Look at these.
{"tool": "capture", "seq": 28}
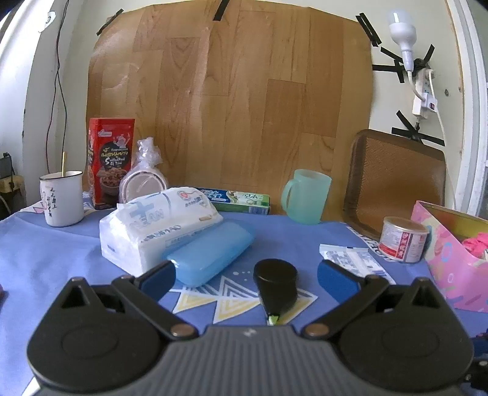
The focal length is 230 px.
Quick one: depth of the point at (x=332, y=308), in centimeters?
20.1
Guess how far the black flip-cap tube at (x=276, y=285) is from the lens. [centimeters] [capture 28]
21.1
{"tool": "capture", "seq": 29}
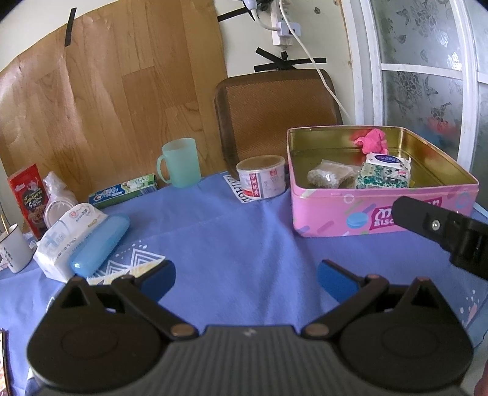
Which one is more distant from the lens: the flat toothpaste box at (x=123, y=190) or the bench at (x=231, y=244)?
flat toothpaste box
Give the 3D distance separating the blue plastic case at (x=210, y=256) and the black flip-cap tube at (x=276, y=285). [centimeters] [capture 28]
7.4
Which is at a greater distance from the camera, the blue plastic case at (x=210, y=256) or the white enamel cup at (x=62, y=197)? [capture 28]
white enamel cup
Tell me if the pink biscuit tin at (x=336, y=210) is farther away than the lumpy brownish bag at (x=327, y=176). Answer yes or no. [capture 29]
no
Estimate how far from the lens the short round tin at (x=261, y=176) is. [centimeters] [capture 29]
36.5
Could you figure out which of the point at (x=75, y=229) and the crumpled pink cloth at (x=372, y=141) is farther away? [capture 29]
crumpled pink cloth at (x=372, y=141)
